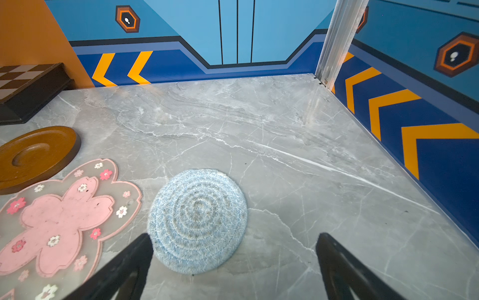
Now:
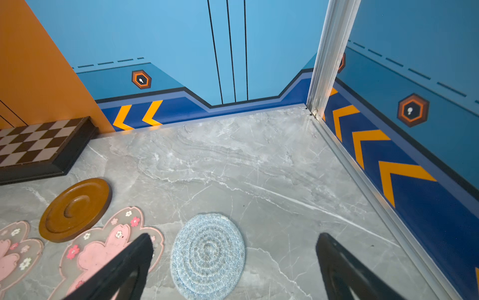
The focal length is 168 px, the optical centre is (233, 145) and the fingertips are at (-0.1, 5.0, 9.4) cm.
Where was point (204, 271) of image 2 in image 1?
[192, 232]
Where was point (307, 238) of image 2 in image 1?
[326, 201]
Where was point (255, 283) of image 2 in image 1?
[260, 250]
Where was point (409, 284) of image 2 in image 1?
[458, 256]
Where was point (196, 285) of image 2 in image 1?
[182, 249]
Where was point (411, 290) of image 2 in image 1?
[460, 262]
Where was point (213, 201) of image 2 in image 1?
[208, 158]
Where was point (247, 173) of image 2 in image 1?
[250, 131]
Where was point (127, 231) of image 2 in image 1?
[94, 185]
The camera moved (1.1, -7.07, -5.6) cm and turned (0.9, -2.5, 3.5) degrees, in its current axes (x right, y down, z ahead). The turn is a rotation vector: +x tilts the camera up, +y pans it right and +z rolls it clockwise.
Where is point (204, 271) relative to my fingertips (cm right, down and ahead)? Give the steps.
In image 1: (192, 232)
Lens distortion: small, but non-square pixels can throw off triangulation
Depth ≈ 22.8 cm
Right of the camera ≈ -4.0 cm
Down from the camera ≈ 15.9 cm
Offset = (right, down, depth) - fingertips = (-4.0, 15.9, 22.8) - (-0.1, 5.0, 9.4) = (-3.9, 10.9, 13.4) cm
Between the fingers? no
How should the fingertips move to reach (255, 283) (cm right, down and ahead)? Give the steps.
In image 1: (260, 250)
Lens distortion: small, but non-square pixels can throw off triangulation
Depth ≈ 21.6 cm
Right of the camera ≈ 2.8 cm
Down from the camera ≈ 16.6 cm
Offset = (right, down, depth) - fingertips = (2.8, 16.6, 21.6) - (-0.1, 5.0, 9.4) = (2.9, 11.6, 12.2) cm
Between the fingers? no
